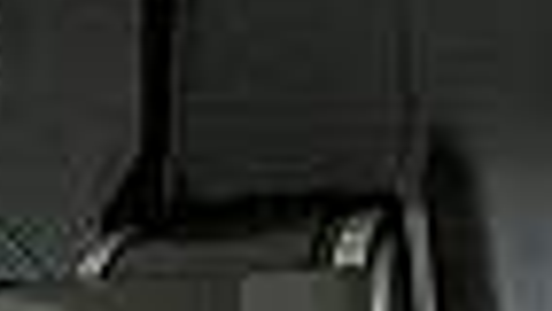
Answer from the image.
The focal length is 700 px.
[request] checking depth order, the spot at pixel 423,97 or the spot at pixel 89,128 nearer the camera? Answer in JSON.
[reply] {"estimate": "spot at pixel 423,97"}
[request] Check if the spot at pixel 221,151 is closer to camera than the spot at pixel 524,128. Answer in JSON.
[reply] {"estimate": false}
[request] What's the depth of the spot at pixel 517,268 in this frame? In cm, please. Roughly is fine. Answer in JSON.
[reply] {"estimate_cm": 38}
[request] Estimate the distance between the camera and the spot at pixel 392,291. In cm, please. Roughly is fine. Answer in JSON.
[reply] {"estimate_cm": 34}
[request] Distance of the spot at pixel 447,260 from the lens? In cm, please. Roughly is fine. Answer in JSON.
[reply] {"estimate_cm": 39}
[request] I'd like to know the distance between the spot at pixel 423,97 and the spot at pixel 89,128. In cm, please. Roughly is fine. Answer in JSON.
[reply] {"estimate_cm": 25}
